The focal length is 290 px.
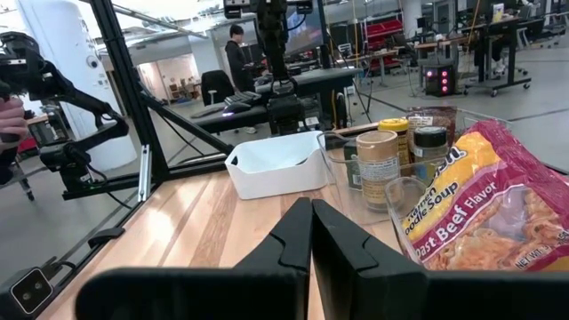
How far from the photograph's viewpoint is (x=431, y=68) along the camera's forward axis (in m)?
4.729

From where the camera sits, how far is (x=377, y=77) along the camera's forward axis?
5766 mm

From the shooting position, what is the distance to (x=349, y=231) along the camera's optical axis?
7.6cm

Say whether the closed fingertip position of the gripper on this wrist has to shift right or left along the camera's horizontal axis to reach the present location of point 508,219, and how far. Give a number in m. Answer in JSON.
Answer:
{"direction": "right", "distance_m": 0.121}

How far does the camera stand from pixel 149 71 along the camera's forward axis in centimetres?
463.9

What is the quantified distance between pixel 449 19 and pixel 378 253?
19.055 feet

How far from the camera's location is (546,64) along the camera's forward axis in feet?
17.084

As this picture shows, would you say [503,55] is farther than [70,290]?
Yes

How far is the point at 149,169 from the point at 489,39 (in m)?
5.250

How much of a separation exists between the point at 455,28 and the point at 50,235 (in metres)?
5.836

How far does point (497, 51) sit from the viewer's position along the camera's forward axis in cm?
445.0

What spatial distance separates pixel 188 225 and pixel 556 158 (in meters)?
2.897

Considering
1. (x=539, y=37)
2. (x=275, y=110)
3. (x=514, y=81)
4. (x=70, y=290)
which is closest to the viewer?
(x=70, y=290)

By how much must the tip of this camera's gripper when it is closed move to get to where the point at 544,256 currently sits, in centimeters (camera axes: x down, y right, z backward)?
(3.2, 12.9, -4.5)

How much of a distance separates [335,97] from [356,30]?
12.354ft

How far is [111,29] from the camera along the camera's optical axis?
0.658 m

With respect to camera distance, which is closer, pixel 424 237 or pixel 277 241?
pixel 277 241

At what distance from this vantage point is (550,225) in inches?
5.91

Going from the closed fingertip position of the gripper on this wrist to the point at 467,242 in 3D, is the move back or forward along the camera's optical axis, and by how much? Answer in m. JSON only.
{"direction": "forward", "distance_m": 0.070}

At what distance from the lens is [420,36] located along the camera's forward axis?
486.0 centimetres

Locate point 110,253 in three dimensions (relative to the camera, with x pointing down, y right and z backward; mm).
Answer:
(153, -290, -477)

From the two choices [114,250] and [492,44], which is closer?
[114,250]

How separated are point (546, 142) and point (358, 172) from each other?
3028mm

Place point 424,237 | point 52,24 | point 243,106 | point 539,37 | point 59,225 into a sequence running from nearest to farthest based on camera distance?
point 424,237 < point 243,106 < point 59,225 < point 52,24 < point 539,37

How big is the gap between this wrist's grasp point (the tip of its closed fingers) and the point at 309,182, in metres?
0.442

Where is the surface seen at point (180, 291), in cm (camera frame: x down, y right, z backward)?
(1.6, -1.3, -3.5)

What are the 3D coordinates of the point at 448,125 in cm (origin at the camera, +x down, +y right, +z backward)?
(-5.8, 26.0, -45.4)
